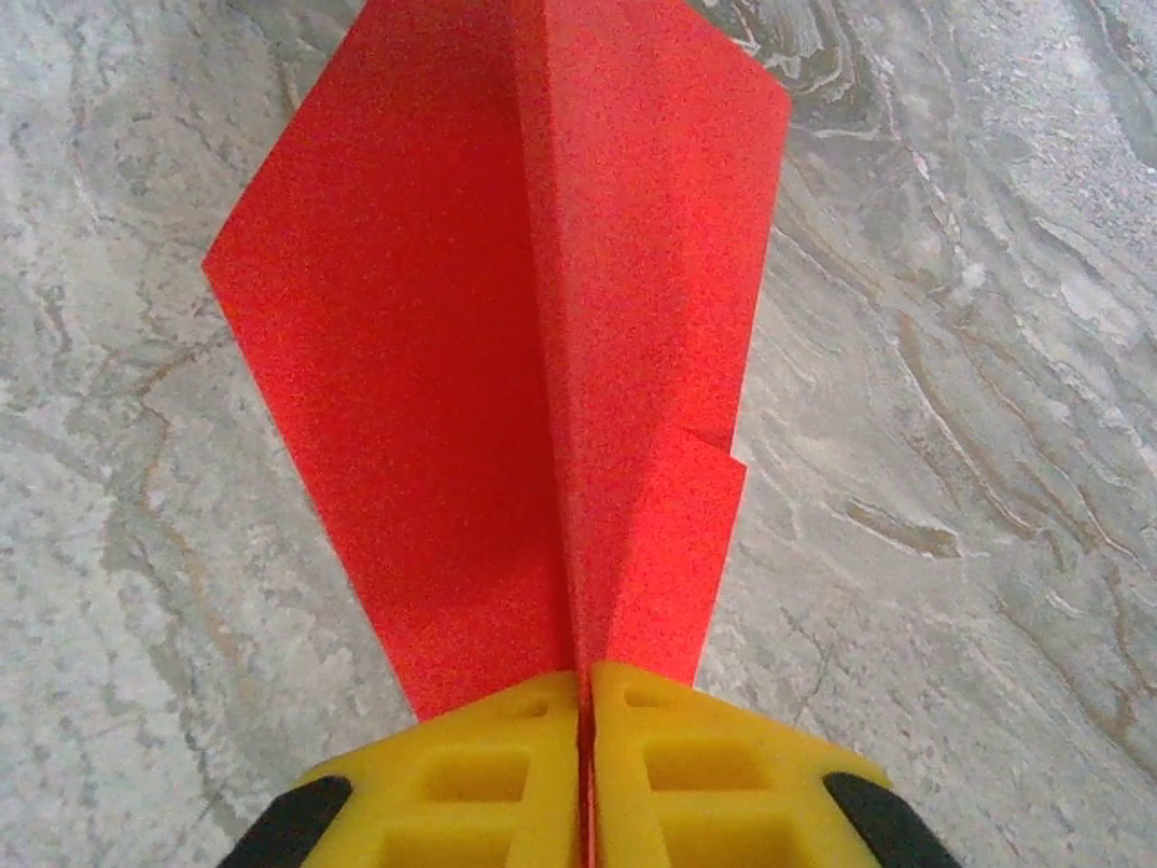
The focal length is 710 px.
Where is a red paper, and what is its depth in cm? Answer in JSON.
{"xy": [483, 270], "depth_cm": 12.3}
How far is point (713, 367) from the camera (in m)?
0.133
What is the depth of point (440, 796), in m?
0.072
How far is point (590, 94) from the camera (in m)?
0.136
